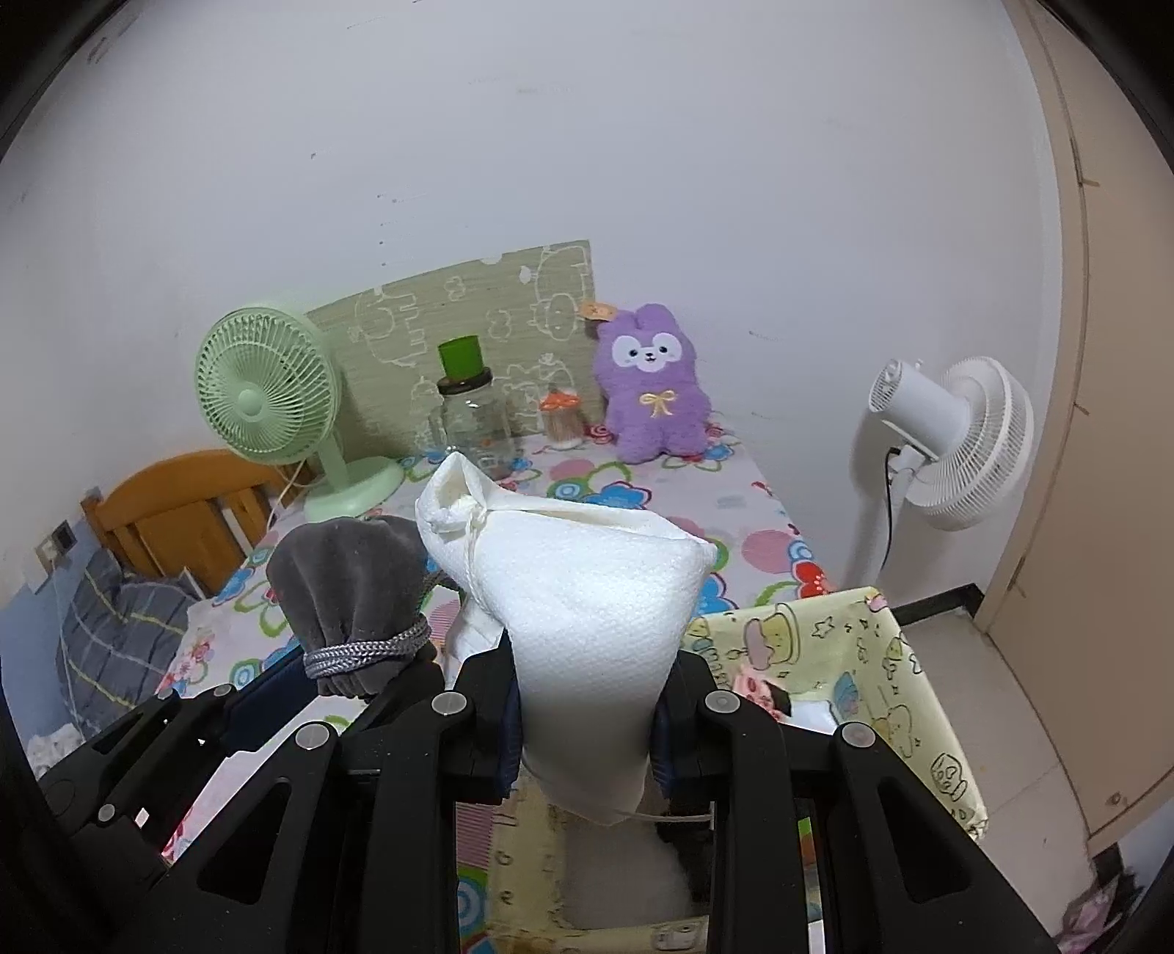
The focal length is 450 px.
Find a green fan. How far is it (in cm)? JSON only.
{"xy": [266, 379], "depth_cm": 41.1}
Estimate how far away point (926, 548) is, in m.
0.884
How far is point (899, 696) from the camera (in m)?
0.164
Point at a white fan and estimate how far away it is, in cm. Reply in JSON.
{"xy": [968, 428], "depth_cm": 47.4}
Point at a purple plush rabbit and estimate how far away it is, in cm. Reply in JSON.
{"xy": [658, 409], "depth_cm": 54.0}
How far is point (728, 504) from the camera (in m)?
0.463
